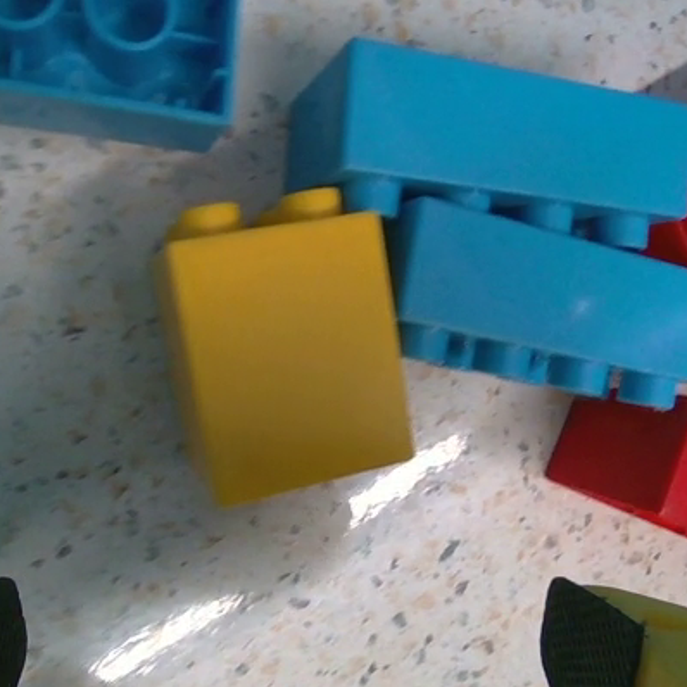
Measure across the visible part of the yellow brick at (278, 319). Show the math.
Actual size ≈ 4.4 cm
Endpoints: (262, 212), (303, 485)
Apparent size = √((303 − 262)² + (485 − 212)²) = 276 px
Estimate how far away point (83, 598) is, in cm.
12.3
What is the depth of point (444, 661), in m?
0.144
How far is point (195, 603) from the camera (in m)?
0.128
